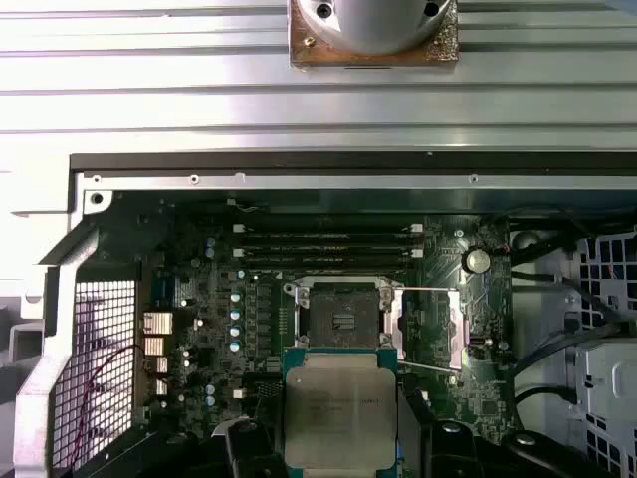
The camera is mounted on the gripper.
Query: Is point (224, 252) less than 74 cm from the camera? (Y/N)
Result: Y
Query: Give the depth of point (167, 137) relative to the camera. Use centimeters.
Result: 36.8
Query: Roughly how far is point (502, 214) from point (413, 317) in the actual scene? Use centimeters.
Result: 11.5
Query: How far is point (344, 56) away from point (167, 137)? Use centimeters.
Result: 18.1
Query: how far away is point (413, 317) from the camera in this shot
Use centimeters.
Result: 33.5
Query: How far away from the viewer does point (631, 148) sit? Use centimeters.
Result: 34.7
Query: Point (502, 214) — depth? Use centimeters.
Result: 33.4
